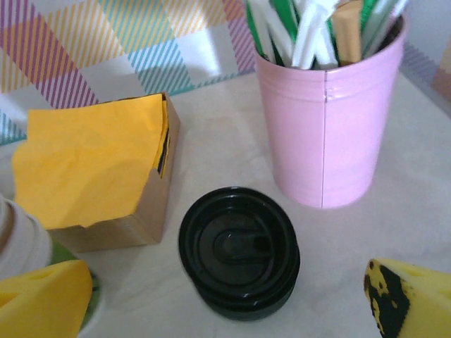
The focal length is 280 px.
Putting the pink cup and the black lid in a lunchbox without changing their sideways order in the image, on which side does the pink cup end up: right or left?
Right
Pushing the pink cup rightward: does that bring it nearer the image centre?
No
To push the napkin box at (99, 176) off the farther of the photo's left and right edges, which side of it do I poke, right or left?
Left
